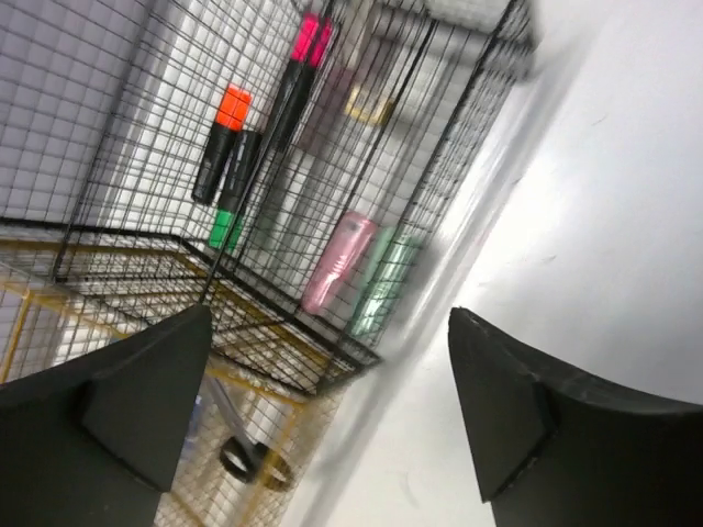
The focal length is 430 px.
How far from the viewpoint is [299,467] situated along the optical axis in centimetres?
39.0

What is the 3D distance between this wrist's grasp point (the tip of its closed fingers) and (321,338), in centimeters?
19.8

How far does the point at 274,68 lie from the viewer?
394 mm

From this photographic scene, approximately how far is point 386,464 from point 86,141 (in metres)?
0.460

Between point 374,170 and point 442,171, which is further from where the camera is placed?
point 374,170

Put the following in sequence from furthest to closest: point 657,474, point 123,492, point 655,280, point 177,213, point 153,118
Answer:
point 153,118
point 177,213
point 655,280
point 123,492
point 657,474

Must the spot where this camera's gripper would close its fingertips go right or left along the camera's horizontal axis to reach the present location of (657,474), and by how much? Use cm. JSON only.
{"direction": "right", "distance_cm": 4.5}

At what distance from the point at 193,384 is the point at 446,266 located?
9.57 inches

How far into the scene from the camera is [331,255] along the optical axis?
325 millimetres

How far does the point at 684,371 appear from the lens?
0.890 ft

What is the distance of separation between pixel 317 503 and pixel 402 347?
0.546 feet

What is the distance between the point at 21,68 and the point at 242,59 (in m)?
0.210

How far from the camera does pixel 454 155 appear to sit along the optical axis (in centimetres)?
33.4

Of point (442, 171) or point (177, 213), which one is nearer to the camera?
point (442, 171)

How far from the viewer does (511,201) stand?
317 millimetres

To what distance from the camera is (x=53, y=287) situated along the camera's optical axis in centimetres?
25.1

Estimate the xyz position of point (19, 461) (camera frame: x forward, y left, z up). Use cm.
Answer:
(6.3, 4.8, -2.9)

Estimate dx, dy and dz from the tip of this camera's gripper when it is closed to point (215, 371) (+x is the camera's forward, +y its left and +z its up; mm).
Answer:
(111, 72, -46)

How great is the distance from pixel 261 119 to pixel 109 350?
1.040 feet

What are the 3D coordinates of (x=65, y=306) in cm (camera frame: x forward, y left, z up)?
(25.2, 16.4, -2.3)

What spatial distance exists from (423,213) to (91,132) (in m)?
0.386

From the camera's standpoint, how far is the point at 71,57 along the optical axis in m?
0.431

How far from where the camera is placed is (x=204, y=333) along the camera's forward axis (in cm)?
14.5

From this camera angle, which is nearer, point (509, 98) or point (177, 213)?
point (509, 98)

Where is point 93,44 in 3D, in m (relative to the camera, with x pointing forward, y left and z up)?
(0.439, 0.256, 0.230)

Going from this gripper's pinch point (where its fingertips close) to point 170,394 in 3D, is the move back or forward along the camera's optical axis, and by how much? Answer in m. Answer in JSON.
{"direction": "back", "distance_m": 0.033}

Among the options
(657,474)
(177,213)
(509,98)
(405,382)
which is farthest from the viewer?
(177,213)
